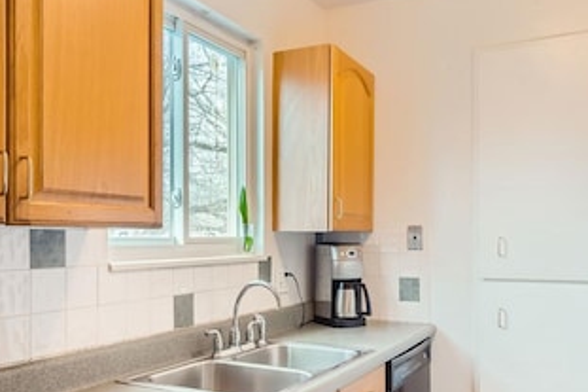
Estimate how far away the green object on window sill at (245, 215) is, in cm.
239.1
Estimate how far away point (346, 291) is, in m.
2.609
